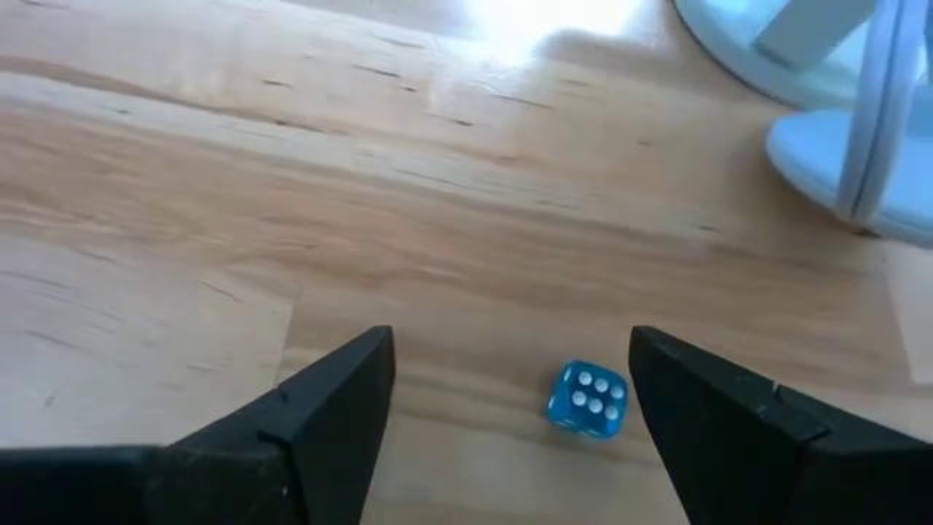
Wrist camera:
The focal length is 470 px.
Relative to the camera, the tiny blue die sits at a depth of 4 inches.
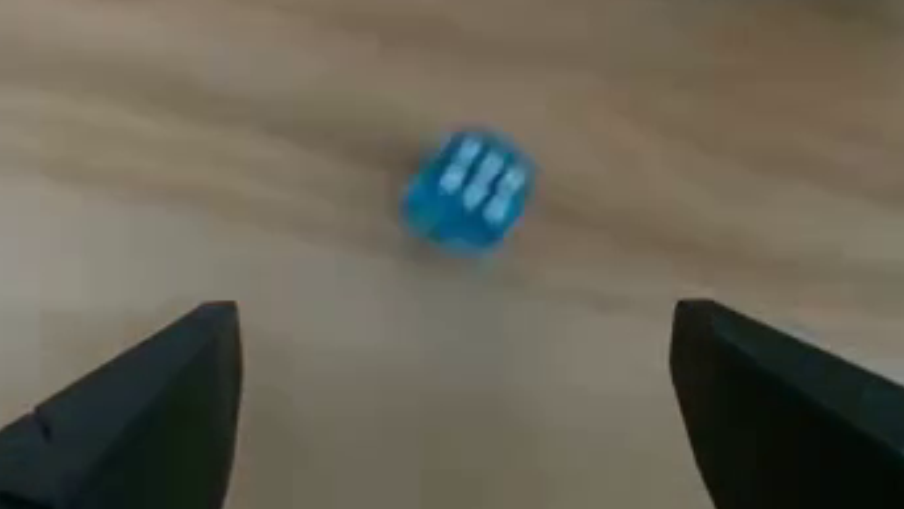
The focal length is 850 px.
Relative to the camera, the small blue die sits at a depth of 5 inches.
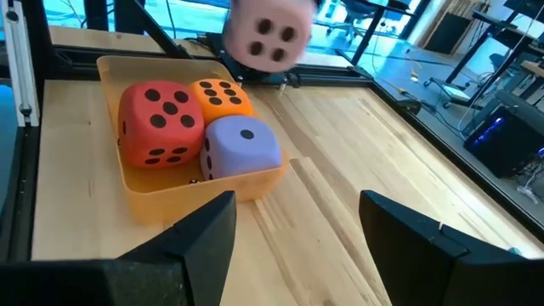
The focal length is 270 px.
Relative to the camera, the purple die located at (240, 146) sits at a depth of 12 inches.
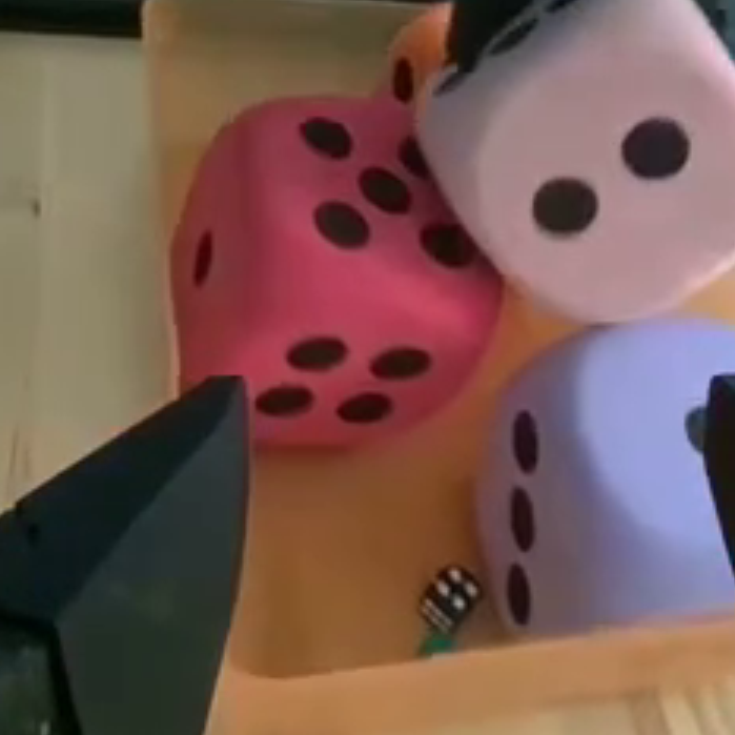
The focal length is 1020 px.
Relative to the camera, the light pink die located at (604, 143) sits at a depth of 10 inches.
